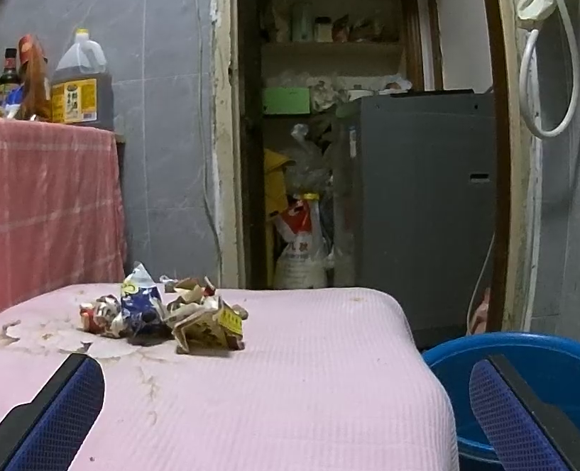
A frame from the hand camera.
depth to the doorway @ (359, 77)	214.8 centimeters
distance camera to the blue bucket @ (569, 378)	47.0 centimeters
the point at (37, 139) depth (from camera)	55.6 centimeters
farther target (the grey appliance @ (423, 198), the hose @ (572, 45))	the grey appliance
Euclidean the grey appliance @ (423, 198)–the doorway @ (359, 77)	109.0 centimeters
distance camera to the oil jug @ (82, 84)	82.2 centimeters
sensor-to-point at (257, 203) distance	182.1 centimeters
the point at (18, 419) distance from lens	7.3 centimeters
